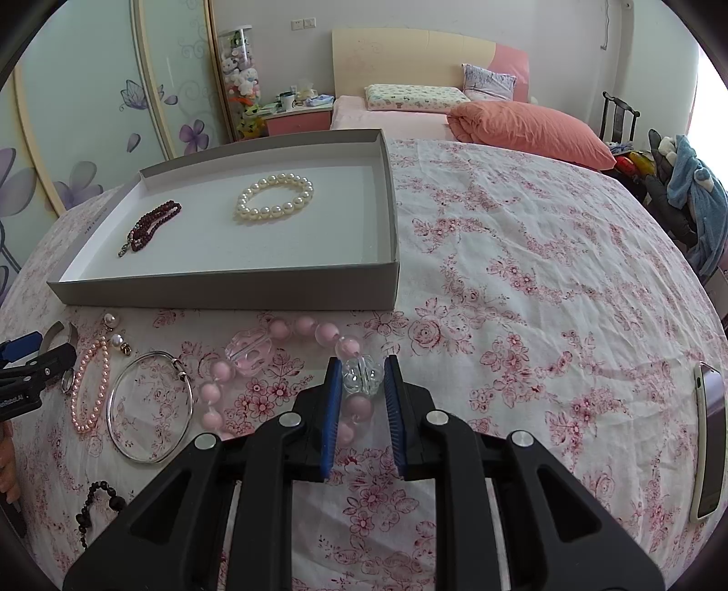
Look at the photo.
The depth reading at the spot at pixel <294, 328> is 15 cm.
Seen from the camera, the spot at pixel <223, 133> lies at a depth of 172 cm.
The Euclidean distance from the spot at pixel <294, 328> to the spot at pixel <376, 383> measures 5 cm.
